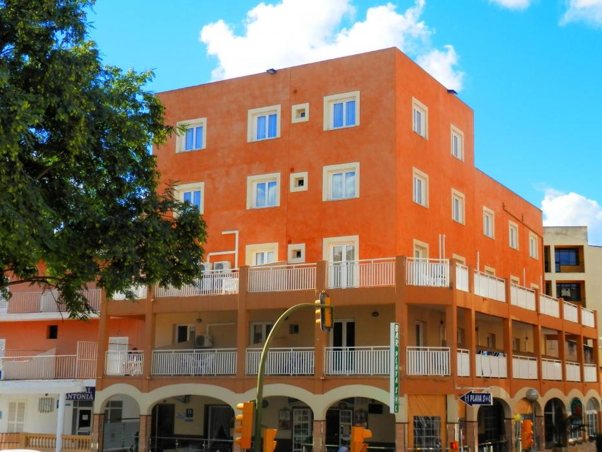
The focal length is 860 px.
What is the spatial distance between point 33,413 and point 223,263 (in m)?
11.9

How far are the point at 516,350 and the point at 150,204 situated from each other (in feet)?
88.8

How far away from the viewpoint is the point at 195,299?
3403 cm

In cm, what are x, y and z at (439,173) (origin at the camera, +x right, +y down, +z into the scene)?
(603, -228, 3746)

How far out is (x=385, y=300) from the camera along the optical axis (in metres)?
30.5

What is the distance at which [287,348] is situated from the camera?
32037 millimetres

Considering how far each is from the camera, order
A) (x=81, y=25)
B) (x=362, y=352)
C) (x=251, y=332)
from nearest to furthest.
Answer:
(x=81, y=25) → (x=362, y=352) → (x=251, y=332)

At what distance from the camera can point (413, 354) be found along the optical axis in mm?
30036

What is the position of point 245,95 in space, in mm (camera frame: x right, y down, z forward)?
(-2453, -5731, 37867)

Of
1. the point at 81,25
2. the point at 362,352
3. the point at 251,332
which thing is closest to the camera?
the point at 81,25

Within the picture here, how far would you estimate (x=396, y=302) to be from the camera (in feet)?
99.0

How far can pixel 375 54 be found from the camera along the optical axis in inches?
1368

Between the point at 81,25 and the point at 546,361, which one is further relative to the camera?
the point at 546,361

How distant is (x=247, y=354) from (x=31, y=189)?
14.8 m

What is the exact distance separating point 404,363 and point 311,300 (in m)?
4.35

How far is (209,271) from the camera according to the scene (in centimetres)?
3393

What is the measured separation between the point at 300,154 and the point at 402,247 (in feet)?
19.9

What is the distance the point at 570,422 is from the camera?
41770 mm

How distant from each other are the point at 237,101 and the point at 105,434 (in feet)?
50.1

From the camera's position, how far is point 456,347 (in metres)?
30.4

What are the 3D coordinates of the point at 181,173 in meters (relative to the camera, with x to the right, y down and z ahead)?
(-5.44, -2.38, 39.23)

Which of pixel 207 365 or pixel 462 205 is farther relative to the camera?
pixel 462 205

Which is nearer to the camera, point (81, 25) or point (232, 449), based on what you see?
point (81, 25)
